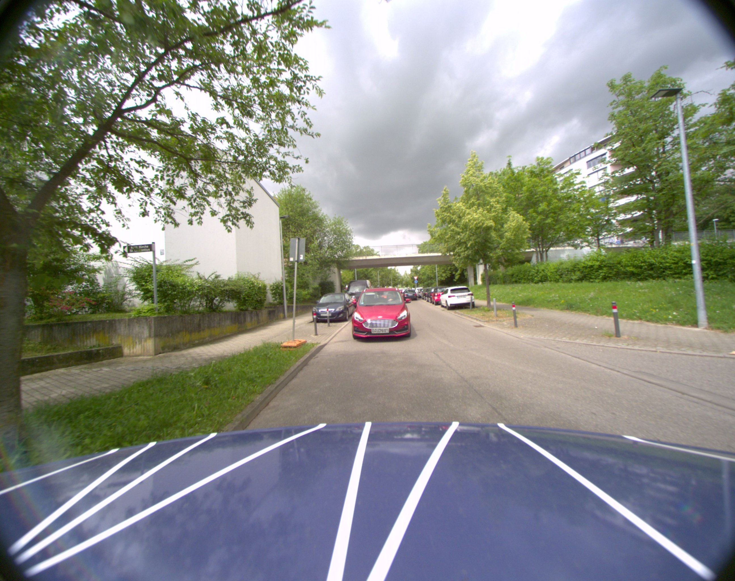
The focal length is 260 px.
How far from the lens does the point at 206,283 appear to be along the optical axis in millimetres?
9502

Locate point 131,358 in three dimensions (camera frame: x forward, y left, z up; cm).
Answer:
(649, 598, -162)

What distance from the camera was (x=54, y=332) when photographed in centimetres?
657

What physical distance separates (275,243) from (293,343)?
40.3ft

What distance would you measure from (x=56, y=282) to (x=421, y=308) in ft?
63.3

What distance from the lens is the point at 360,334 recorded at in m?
7.62

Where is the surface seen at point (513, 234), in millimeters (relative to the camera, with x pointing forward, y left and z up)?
(11143, -6242, 2540)

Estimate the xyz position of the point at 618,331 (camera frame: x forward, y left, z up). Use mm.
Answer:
(7510, -7252, -1109)

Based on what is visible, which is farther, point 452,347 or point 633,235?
point 633,235

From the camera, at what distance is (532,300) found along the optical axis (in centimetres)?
1485

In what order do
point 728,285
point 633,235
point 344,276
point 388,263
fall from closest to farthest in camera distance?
point 728,285 → point 633,235 → point 388,263 → point 344,276

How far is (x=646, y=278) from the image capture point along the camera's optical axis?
37.0ft

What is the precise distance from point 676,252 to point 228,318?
17.7 meters

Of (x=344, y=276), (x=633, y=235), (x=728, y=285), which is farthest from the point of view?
(x=344, y=276)

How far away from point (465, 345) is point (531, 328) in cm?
339

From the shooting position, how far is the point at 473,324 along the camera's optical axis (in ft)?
37.5

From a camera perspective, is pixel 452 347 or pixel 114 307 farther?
pixel 114 307

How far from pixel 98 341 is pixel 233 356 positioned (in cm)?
333

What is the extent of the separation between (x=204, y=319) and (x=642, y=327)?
13.7 meters

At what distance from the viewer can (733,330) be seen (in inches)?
234

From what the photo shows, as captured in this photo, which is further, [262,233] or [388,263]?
[388,263]

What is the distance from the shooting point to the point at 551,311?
12.1m

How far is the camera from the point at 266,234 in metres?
16.9
